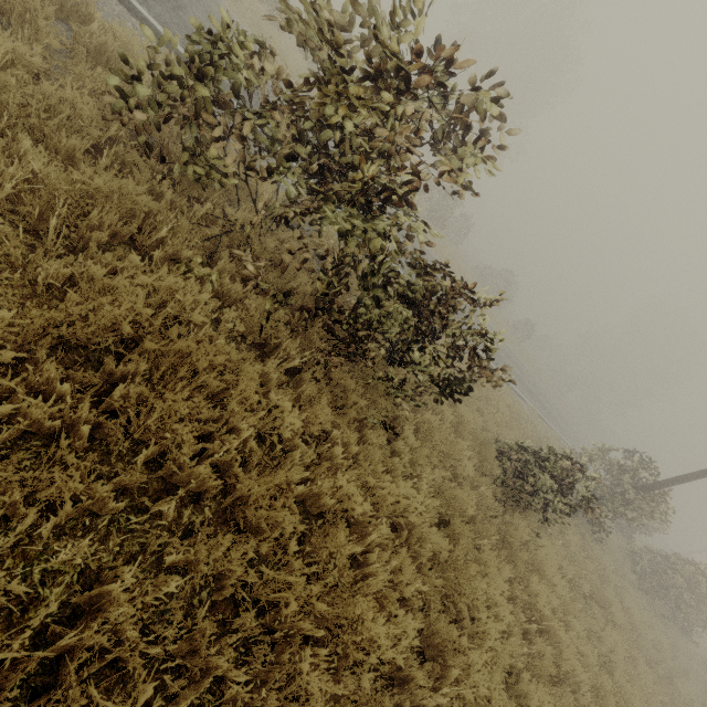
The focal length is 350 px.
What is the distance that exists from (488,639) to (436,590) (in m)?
1.27

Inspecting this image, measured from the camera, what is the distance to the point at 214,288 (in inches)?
169

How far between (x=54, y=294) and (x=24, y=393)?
973 mm

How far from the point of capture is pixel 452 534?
546 cm

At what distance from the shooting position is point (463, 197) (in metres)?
4.46

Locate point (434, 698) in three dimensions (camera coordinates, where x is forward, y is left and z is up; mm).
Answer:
(3449, -792, -3368)

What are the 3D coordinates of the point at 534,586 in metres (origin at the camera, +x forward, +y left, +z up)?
(6.38, -3.26, -4.20)

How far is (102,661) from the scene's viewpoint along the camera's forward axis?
192 cm

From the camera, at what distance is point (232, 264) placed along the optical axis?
445cm

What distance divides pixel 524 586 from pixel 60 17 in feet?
36.8

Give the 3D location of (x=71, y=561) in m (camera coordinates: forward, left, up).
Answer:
(2.11, 1.68, -1.24)

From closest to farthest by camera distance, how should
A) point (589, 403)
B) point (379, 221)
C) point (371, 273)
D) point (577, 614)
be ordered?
point (379, 221) < point (371, 273) < point (577, 614) < point (589, 403)

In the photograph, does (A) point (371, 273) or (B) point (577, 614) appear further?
(B) point (577, 614)

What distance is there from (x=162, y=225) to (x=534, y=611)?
8.28 m

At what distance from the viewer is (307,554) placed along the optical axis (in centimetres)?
338

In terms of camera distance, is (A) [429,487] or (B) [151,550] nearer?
(B) [151,550]

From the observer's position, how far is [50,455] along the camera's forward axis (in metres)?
2.15

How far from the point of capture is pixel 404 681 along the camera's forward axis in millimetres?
3512

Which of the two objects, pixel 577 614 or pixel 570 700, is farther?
pixel 577 614

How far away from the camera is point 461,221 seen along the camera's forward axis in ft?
104

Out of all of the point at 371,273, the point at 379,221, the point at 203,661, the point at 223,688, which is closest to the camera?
the point at 203,661
